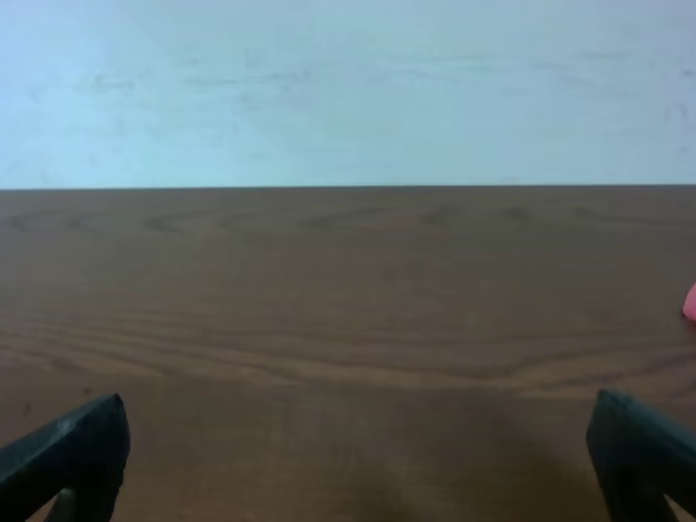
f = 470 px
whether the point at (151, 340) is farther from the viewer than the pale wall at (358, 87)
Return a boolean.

false

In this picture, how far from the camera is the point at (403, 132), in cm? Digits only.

57.0

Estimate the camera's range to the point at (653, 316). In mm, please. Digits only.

361

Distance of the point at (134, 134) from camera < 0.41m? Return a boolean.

false

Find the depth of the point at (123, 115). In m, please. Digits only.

0.615

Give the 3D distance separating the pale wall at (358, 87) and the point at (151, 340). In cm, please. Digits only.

36.1

